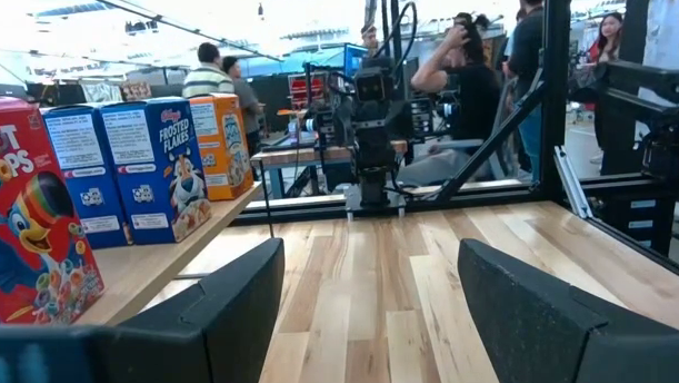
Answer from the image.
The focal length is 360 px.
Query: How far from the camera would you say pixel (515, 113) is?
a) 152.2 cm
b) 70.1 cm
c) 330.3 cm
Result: b) 70.1 cm
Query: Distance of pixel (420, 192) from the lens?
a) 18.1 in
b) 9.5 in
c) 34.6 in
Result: c) 34.6 in
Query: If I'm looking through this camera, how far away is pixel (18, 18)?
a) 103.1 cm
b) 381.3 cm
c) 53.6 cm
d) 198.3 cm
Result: b) 381.3 cm
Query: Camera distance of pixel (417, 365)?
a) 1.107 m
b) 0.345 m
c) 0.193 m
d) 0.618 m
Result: b) 0.345 m
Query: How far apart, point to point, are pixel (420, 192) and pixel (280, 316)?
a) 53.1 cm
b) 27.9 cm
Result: a) 53.1 cm
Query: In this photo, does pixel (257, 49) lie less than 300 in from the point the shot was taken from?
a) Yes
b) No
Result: a) Yes
